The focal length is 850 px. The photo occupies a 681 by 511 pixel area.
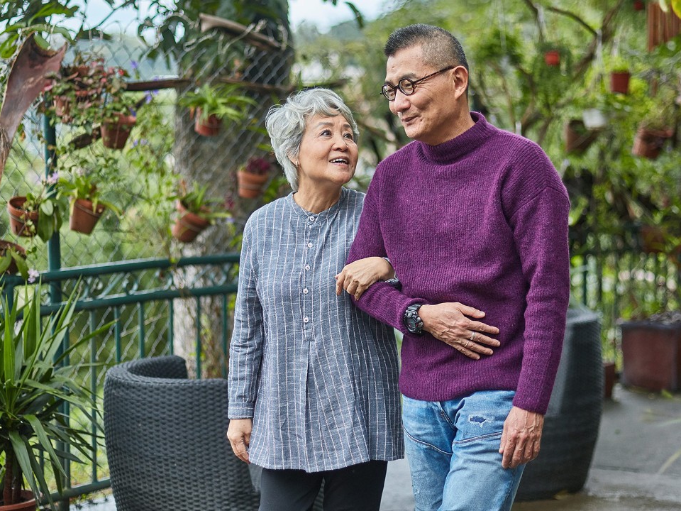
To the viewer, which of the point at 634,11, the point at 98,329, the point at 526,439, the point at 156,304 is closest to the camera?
the point at 526,439

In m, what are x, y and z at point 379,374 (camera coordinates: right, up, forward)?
(0.11, -0.33, 2.38)

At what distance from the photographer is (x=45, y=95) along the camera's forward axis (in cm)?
365

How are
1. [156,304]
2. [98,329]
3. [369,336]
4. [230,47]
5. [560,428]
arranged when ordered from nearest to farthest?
[369,336]
[98,329]
[560,428]
[230,47]
[156,304]

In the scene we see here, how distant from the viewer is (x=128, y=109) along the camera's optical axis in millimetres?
3870

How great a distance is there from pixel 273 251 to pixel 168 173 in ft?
6.38

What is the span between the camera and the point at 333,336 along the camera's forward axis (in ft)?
7.68

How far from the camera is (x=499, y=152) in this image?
213cm

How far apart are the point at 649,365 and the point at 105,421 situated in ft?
13.5

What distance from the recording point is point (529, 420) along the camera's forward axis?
2.03 meters

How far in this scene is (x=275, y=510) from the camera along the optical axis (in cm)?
234

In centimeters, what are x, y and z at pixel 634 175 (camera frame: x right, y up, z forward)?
(210, 57, 619)

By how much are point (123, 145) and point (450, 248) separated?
7.31 feet

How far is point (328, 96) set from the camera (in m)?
2.40

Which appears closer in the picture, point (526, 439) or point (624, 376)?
point (526, 439)

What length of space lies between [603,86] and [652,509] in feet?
9.55

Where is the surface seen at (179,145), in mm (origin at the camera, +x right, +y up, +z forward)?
(-929, 634, 4894)

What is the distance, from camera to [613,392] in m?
5.91

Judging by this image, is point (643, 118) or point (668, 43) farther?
point (668, 43)

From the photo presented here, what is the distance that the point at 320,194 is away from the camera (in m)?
2.44

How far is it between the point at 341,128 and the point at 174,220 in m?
2.08

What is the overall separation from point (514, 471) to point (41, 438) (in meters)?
1.53
